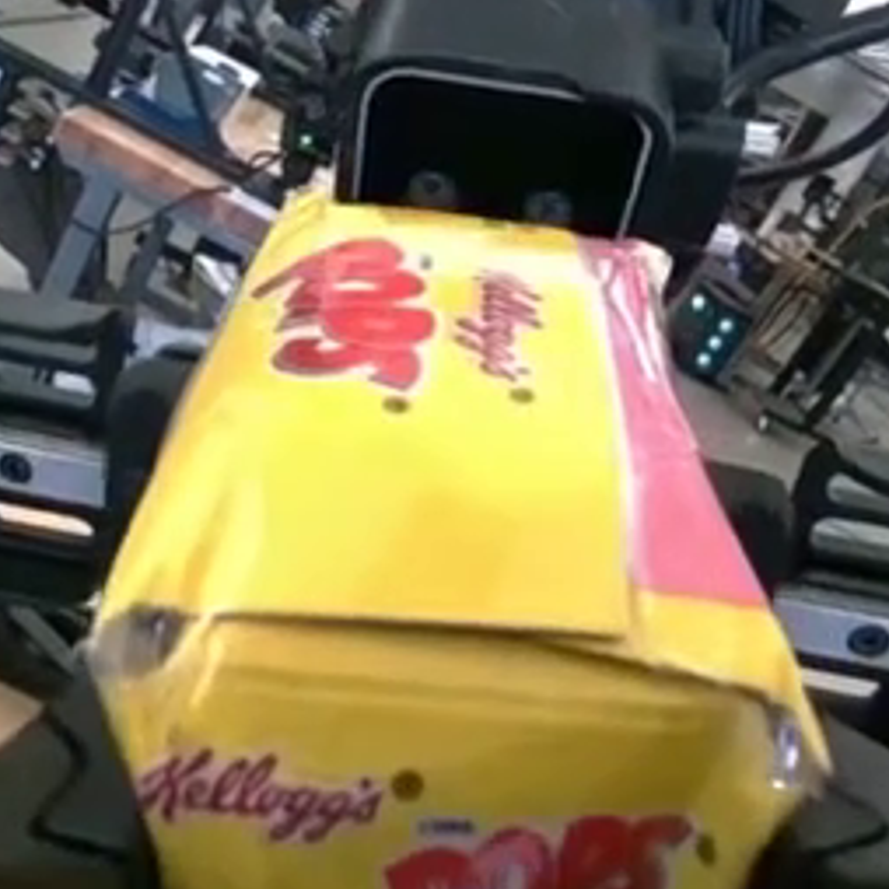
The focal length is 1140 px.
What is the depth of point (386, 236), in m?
0.11
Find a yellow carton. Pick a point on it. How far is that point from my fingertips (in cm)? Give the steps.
Where the fingertips would meet: at (403, 623), depth ≈ 10.9 cm
Yellow carton: at (463, 722), depth ≈ 6.3 cm
Forward = object depth − fingertip depth = 6.3 − 10.9 = -4.6 cm
Right of the fingertips ≈ -0.1 cm
Down from the fingertips ≈ -0.2 cm
Distance = √(forward² + right² + down²) = √((-4.6)² + (-0.1)² + (-0.2)²) = 4.6 cm
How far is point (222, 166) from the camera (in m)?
1.87
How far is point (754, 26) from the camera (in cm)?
22.0
